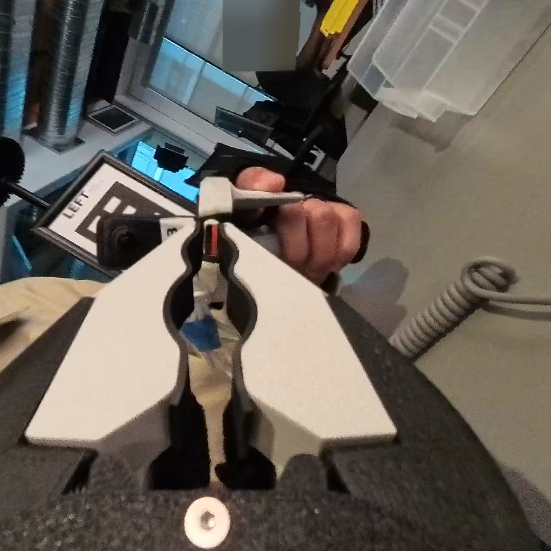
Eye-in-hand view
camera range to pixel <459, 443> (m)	0.07
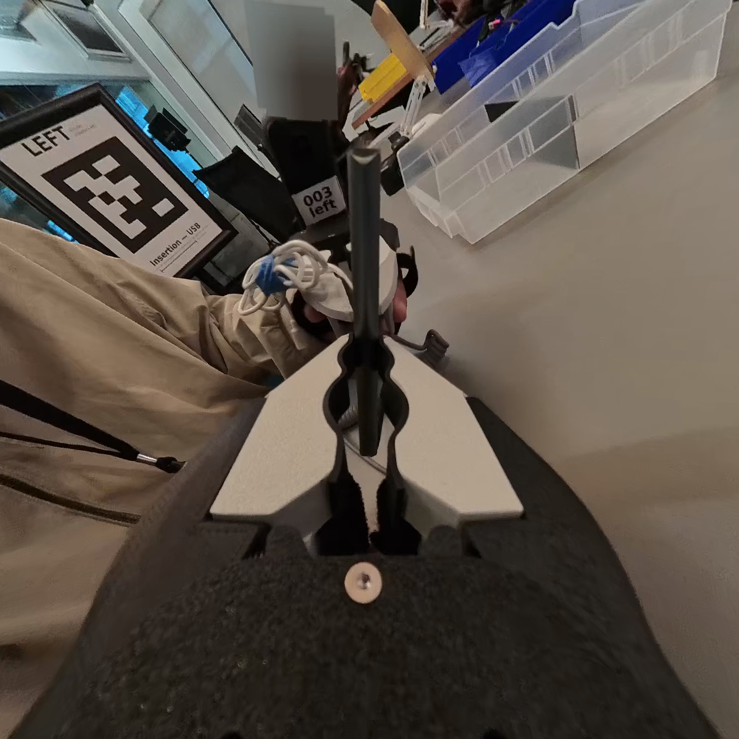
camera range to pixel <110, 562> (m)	0.24
